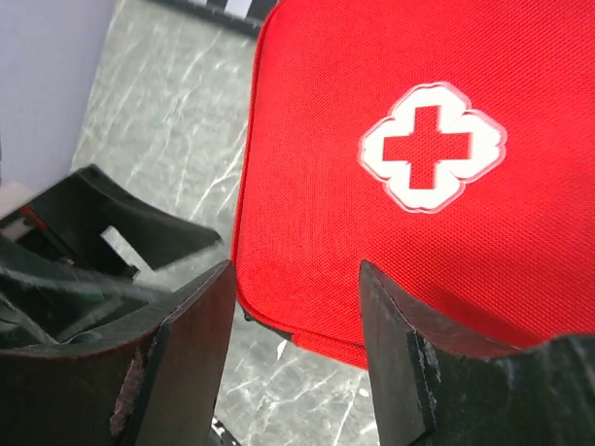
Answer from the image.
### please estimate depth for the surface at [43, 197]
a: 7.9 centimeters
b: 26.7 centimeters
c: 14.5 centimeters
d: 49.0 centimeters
b

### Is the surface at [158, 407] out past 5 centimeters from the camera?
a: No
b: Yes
b

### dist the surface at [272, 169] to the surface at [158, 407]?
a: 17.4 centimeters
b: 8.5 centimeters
a

